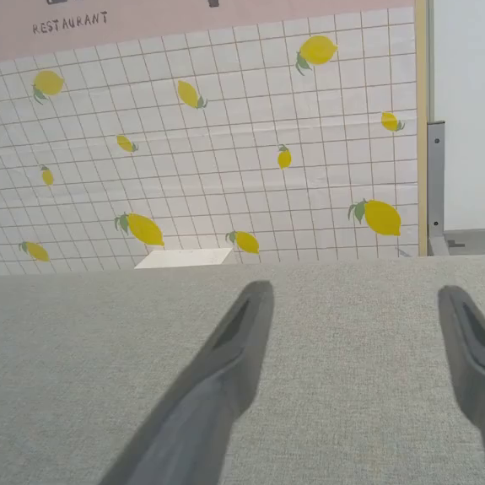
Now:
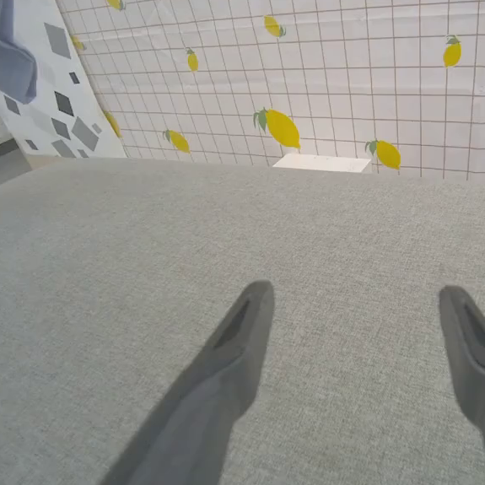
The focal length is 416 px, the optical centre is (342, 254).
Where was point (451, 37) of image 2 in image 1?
[281, 146]
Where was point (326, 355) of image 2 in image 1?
[158, 402]
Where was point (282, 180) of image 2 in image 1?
[133, 279]
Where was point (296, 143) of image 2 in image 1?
[160, 241]
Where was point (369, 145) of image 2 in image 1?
[228, 236]
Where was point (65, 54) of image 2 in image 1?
out of view
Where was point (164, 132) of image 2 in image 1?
[21, 243]
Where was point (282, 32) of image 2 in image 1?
[135, 148]
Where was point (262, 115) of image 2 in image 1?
[123, 218]
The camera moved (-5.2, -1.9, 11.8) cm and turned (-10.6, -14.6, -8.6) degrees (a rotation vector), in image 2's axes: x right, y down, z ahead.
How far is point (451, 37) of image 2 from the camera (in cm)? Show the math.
In image 1: (281, 146)
Lens distortion: small
Corrected for the turn = (281, 146) rotated by (10.6, 14.6, 8.6) degrees = (411, 58)
Parallax in x = 411 − 451 = -40 px
Pixels from centre = 411 − 342 = 69 px
Depth = (focal length × move right − pixels from centre × move ahead) ÷ parallax = (416 × (-5.2) − 69 × 11.8) ÷ (-40) = (-2163.2 − 814.2) ÷ (-40) = -2977.4 ÷ (-40) = 74.4 cm
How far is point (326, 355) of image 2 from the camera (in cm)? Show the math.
In image 1: (158, 402)
Lens distortion: small
Corrected for the turn = (158, 402) rotated by (10.6, 14.6, 8.6) degrees = (267, 294)
Parallax in y = 294 − 355 = -61 px
Pixels from centre = 294 − 254 = 40 px
Depth = (focal length × move down − pixels from centre × move ahead) ÷ parallax = (416 × (-1.9) − 40 × 11.8) ÷ (-61) = (-790.4 − 472) ÷ (-61) = -1262.4 ÷ (-61) = 20.7 cm
